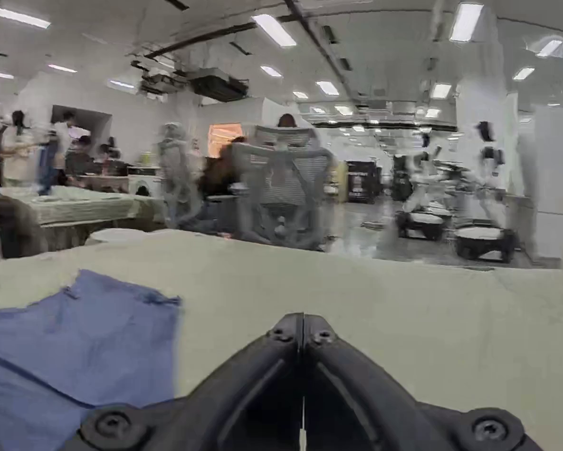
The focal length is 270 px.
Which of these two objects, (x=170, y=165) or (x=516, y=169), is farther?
(x=516, y=169)

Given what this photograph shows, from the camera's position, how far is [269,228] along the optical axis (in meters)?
1.545

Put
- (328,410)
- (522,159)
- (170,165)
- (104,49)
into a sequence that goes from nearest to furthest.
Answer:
(328,410) → (170,165) → (522,159) → (104,49)

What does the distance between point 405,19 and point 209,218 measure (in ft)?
19.721

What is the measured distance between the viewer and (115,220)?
195.8 centimetres

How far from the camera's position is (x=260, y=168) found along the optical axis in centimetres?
142.2

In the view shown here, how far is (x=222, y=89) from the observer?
21.311 ft

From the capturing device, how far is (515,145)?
2518mm

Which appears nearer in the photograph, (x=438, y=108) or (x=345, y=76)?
(x=438, y=108)

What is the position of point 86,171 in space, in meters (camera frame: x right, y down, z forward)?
(-2.771, -0.673, 3.161)

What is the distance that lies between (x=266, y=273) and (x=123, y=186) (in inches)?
106.95

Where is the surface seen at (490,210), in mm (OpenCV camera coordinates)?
(2257, -114, 2356)

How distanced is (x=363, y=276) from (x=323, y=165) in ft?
2.215

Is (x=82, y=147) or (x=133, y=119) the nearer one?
(x=82, y=147)

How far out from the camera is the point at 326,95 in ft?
23.312

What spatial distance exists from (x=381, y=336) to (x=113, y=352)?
515 millimetres

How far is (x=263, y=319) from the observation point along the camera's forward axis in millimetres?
579

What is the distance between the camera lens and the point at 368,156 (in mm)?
6897

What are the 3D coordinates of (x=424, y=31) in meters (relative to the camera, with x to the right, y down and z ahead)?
(3.192, -4.378, 4.486)

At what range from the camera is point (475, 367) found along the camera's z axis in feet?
1.171

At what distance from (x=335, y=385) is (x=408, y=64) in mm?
7896

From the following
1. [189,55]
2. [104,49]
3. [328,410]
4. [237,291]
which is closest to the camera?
[328,410]

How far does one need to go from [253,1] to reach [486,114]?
527.5 cm
